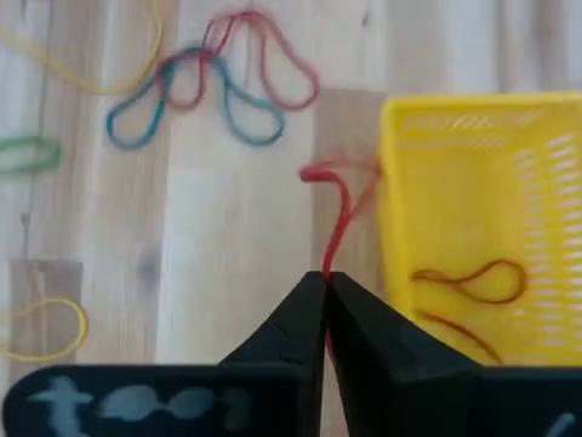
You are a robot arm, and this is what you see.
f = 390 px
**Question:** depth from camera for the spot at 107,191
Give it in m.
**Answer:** 0.230

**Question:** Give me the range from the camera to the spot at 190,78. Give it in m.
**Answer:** 0.243

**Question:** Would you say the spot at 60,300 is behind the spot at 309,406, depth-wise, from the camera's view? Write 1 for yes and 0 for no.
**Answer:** 1

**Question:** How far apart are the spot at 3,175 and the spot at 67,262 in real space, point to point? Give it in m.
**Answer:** 0.064

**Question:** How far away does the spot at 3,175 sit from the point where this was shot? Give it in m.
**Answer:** 0.226

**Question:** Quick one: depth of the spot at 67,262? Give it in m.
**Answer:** 0.222

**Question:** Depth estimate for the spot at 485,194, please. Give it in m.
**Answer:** 0.246

